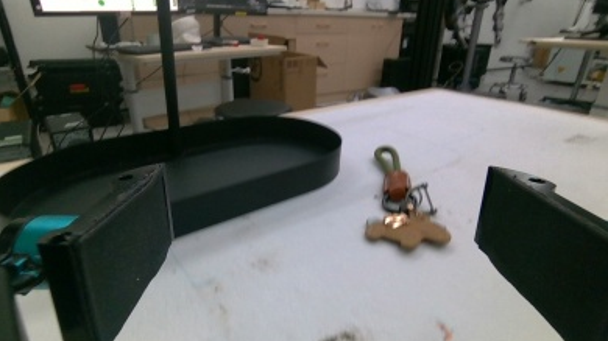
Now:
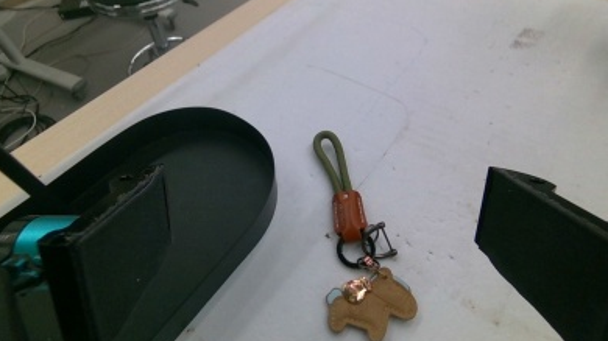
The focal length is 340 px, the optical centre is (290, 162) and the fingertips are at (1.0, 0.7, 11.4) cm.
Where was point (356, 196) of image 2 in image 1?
[405, 174]
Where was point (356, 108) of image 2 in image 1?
[415, 147]
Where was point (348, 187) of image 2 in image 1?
[398, 169]
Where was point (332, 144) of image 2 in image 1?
[390, 154]
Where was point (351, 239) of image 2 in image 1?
[396, 196]
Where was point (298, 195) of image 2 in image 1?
[356, 176]
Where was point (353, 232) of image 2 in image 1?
[399, 191]
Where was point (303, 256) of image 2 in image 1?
[352, 202]
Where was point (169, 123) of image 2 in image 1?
[257, 127]
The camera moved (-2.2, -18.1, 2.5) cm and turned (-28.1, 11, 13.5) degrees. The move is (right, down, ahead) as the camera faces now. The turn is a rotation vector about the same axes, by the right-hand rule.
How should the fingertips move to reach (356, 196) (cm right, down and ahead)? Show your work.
Same point in image 1: (405, 174)
Lens distortion: small
With the camera's turn undone = (405, 174) rotated by (28.1, -11, -13.5) degrees = (324, -23)
Parallax in y = -23 - 196 = -219 px
Pixels from centre = -23 - 162 = -185 px
Depth = (focal length × move down - pixels from centre × move ahead) / parallax = (340 × (-18.1) - (-185) × 2.5) / (-219) = (-6154 - (-462.5)) / (-219) = -5691.5 / (-219) = 26.0 cm
Right of the camera = (x - centre x) × depth / focal length = (356 - 290) × 26.0 / 340 = 5.0 cm
Down from the camera = (y - centre y) × depth / focal length = (196 - 162) × 26.0 / 340 = 2.6 cm
From the fingertips = (right, down, depth) - fingertips = (5.0, 2.6, 26.0) - (1.0, 0.7, 11.4) = (4.0, 1.9, 14.6) cm
Between the fingers? no
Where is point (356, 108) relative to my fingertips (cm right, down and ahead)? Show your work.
Same point in image 1: (415, 147)
Lens distortion: small
With the camera's turn undone = (415, 147) rotated by (28.1, -11, -13.5) degrees = (330, -59)
Parallax in y = -59 - 108 = -167 px
Pixels from centre = -59 - 162 = -221 px
Depth = (focal length × move down - pixels from centre × move ahead) / parallax = (340 × (-18.1) - (-221) × 2.5) / (-167) = (-6154 - (-552.5)) / (-167) = -5601.5 / (-167) = 33.5 cm
Right of the camera = (x - centre x) × depth / focal length = (356 - 290) × 33.5 / 340 = 6.5 cm
Down from the camera = (y - centre y) × depth / focal length = (108 - 162) × 33.5 / 340 = -5.3 cm
From the fingertips = (right, down, depth) - fingertips = (6.5, -5.3, 33.5) - (1.0, 0.7, 11.4) = (5.5, -6.0, 22.1) cm
Between the fingers? no
